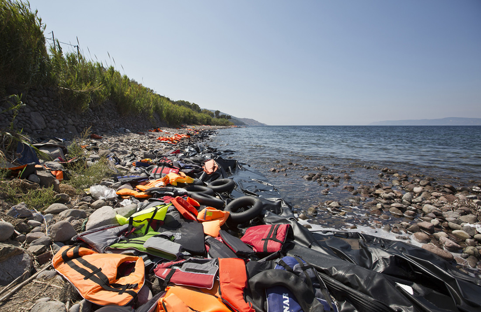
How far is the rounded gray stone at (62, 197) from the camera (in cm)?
296.5
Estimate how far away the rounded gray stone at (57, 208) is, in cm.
260.0
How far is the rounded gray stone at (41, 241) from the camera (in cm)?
197.7
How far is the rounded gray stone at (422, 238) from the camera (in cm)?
313.3
